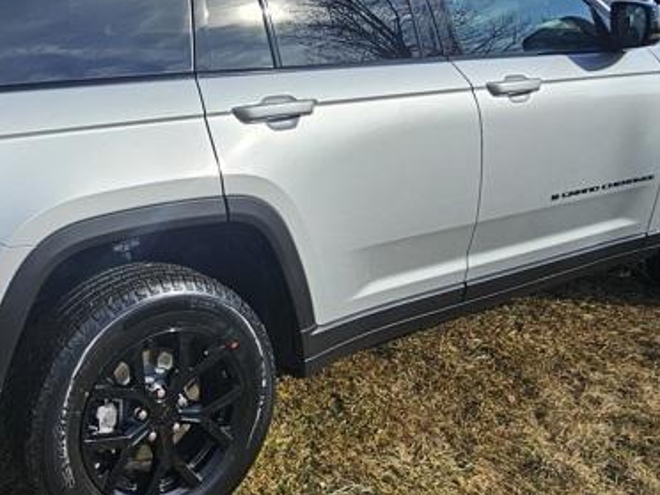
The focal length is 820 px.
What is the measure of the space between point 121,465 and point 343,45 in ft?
4.87

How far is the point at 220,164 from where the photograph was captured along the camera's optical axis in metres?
2.30

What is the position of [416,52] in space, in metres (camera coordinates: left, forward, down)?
(-0.30, 2.90, -0.69)

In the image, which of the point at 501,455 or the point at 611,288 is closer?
the point at 501,455

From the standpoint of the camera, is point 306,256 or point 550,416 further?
point 550,416

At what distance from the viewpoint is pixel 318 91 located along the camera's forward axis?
2.54 meters

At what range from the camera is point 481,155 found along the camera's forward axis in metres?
2.97

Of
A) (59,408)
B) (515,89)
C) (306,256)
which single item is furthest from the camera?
(515,89)

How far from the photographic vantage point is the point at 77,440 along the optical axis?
7.21 feet

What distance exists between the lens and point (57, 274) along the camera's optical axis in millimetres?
2245

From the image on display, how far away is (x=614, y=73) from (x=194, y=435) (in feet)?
7.25

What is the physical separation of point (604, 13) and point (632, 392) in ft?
5.06

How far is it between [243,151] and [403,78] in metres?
0.71

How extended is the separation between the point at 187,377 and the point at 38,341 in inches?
17.8

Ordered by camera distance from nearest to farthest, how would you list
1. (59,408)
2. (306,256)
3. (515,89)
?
(59,408) → (306,256) → (515,89)

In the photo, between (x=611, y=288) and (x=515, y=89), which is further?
(x=611, y=288)

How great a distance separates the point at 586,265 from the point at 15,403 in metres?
2.39

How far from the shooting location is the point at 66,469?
2176 mm

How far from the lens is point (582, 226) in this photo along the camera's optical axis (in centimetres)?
351

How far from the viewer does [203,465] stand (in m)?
2.52

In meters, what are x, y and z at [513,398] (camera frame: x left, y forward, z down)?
(-0.69, 3.28, 0.57)

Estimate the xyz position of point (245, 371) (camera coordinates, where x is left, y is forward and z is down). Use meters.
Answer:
(0.25, 2.48, 0.37)

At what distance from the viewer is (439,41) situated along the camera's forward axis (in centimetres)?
297
